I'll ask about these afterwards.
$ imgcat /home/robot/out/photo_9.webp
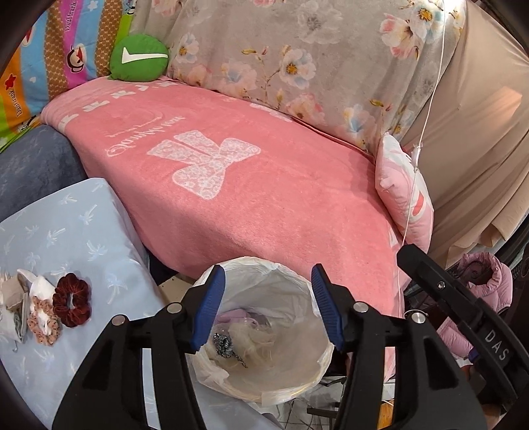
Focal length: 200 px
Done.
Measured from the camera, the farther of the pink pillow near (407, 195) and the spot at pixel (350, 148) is the spot at pixel (350, 148).
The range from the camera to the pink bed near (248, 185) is 443 mm.
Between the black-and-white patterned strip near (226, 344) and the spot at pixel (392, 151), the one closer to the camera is the black-and-white patterned strip near (226, 344).
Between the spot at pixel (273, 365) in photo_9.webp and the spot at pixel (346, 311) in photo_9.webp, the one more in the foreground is the spot at pixel (346, 311) in photo_9.webp.
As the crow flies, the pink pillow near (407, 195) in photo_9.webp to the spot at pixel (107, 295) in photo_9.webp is 734 mm.
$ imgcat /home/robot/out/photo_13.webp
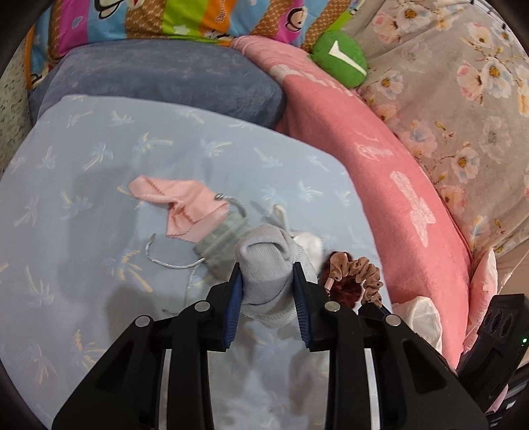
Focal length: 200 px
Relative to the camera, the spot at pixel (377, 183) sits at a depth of 426 mm.
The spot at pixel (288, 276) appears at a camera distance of 111 mm.
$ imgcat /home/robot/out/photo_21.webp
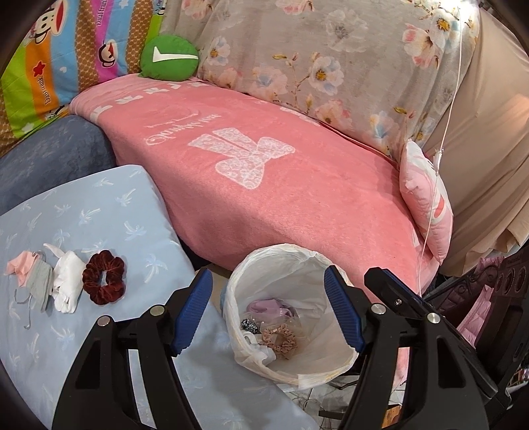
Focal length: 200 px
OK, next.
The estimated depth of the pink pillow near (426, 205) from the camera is 491 mm.
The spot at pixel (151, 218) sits 334 mm from the camera.
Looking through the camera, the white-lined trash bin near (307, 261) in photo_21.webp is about 380 mm away.
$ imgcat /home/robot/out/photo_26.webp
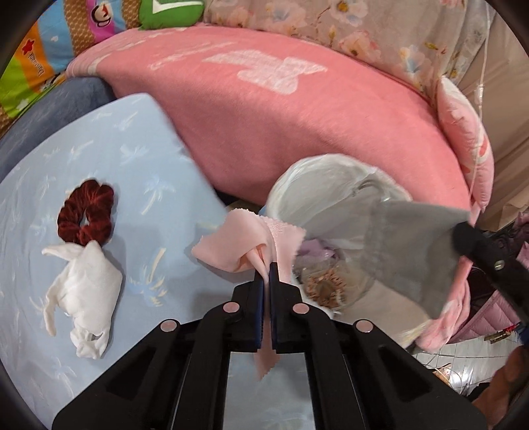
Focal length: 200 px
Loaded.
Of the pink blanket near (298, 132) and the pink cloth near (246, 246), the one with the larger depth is the pink blanket.
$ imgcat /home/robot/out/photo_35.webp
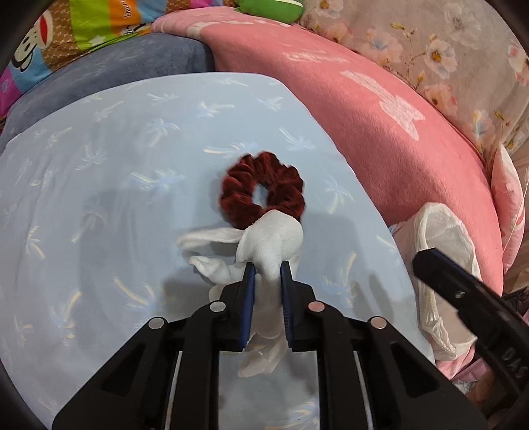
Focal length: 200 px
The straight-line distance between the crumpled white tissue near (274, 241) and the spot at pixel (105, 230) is 143 mm.
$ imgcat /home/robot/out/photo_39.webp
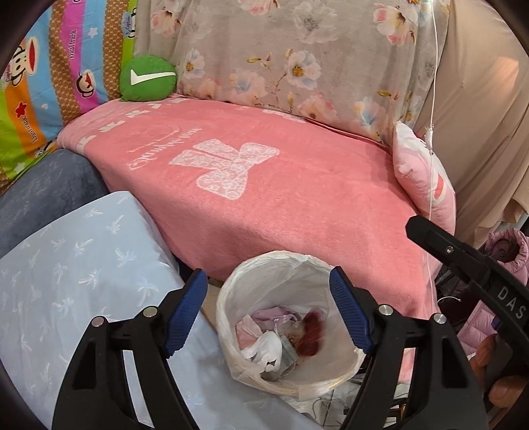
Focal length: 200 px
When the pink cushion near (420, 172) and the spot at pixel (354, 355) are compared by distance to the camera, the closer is the spot at pixel (354, 355).
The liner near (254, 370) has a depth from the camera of 208 mm.
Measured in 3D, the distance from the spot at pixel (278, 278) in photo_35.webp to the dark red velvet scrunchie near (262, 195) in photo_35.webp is 97 mm.
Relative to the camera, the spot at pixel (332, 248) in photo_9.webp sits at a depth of 402 mm.
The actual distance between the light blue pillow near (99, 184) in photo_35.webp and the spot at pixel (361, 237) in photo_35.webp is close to 272 mm.
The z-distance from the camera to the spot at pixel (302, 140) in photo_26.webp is 282 mm.
